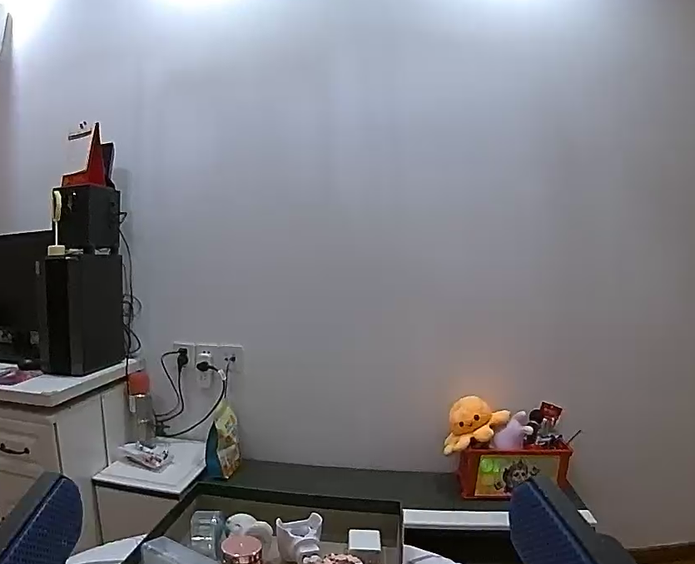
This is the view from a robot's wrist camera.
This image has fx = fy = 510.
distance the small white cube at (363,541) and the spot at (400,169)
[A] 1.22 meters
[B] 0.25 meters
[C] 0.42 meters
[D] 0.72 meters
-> [A]
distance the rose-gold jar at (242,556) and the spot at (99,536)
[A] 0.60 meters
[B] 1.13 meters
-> [B]
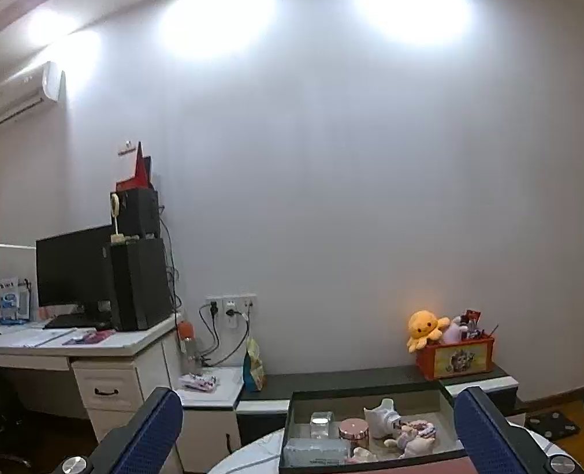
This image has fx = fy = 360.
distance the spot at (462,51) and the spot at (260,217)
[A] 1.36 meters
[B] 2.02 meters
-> [A]
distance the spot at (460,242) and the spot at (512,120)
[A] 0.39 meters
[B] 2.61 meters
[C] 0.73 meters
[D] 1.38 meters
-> [C]
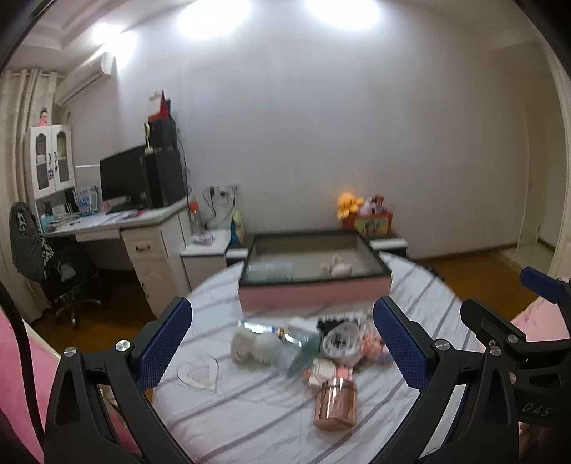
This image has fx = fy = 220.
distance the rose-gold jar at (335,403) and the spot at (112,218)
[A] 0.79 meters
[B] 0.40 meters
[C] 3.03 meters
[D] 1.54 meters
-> [D]
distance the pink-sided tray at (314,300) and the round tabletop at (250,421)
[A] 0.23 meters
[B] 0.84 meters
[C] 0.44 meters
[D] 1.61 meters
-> [A]
